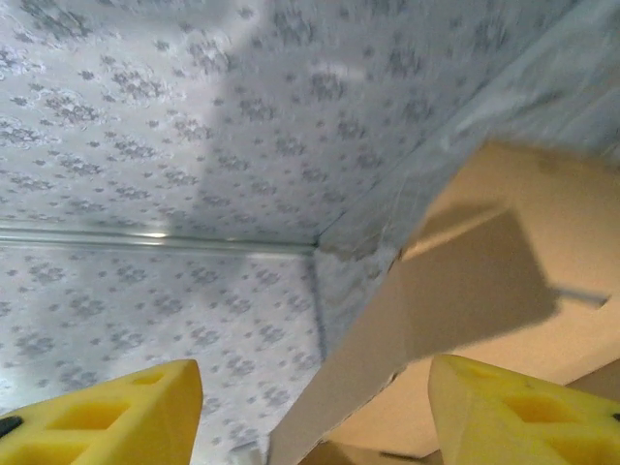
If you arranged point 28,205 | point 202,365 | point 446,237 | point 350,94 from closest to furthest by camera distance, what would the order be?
point 446,237
point 350,94
point 28,205
point 202,365

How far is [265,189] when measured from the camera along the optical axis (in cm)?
62.0

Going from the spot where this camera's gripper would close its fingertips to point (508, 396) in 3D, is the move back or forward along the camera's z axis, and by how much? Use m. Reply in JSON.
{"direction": "back", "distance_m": 0.023}

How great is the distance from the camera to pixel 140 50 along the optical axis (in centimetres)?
35.5

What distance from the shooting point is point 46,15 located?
314mm

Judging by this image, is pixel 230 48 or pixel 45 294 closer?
pixel 230 48

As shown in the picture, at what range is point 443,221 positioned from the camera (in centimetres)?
13.6

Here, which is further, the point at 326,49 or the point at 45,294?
the point at 45,294

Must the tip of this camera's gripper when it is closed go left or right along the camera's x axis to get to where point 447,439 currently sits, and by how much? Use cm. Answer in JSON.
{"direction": "right", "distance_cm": 2.9}

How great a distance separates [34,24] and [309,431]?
0.389 m

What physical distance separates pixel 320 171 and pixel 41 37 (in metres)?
0.368

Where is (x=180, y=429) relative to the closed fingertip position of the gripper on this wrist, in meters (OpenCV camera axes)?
(-0.030, 0.007, -0.012)

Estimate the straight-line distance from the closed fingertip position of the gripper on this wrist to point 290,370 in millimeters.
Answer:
683

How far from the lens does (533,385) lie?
2.89 inches

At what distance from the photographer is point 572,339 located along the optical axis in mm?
217

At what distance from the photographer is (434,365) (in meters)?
0.091

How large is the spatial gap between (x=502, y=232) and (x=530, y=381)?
0.060 meters

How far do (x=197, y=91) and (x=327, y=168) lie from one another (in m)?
0.233

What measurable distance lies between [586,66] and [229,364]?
0.660m

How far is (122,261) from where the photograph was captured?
685mm

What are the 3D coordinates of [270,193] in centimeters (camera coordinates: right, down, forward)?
(-6.8, -6.6, 63.1)

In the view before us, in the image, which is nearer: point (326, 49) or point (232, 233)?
point (326, 49)

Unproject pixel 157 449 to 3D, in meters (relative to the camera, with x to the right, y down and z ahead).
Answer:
(-0.029, 0.041, 0.070)

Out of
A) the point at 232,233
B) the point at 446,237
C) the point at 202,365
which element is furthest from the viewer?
the point at 232,233

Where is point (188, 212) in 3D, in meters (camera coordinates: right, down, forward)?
(-0.215, -0.036, 0.661)

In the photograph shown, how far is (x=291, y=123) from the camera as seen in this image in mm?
475

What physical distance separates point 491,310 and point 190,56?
362 mm
